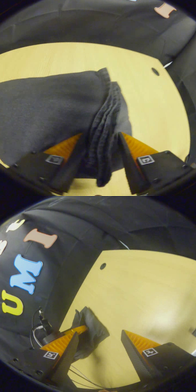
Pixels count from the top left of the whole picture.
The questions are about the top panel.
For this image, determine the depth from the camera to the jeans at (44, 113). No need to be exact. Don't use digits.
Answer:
Sixteen centimetres.
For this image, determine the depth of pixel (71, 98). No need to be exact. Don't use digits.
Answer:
Nineteen centimetres.
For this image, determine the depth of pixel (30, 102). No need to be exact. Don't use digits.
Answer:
Sixteen centimetres.
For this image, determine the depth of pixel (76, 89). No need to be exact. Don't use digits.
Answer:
Twenty-one centimetres.
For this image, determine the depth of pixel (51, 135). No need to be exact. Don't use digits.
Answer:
Fourteen centimetres.
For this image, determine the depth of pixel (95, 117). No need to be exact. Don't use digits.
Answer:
Nineteen centimetres.
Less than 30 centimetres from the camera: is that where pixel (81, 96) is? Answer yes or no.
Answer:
Yes.
